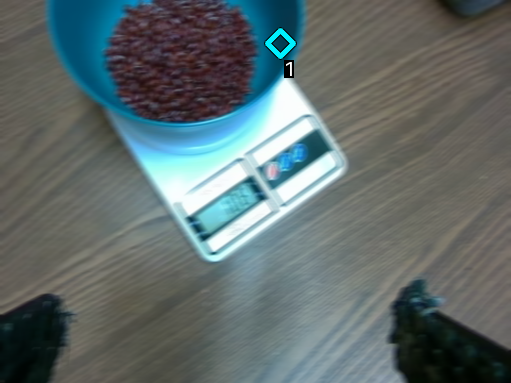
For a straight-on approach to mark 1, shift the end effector 1.4 in right and 2.3 in up.
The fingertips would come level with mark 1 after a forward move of 8.1 in.
